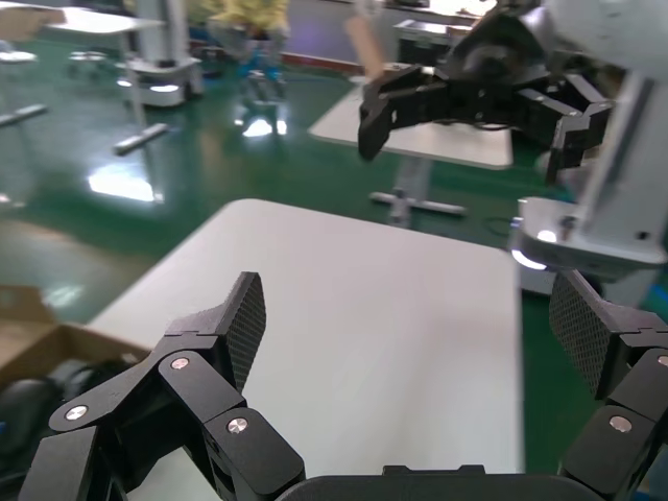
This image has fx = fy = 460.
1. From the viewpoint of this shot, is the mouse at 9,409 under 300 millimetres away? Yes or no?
No.
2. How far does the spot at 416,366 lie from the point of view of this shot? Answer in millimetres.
609 millimetres, roughly.
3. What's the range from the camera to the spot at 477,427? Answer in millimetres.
The spot at 477,427 sits about 528 millimetres away.
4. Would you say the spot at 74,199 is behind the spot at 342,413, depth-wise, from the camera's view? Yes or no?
Yes.
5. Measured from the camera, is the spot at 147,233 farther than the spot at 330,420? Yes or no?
Yes.
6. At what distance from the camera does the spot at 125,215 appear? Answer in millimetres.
I'd say 2420 millimetres.
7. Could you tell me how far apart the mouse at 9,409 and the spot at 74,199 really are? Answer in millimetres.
It comes to 2337 millimetres.
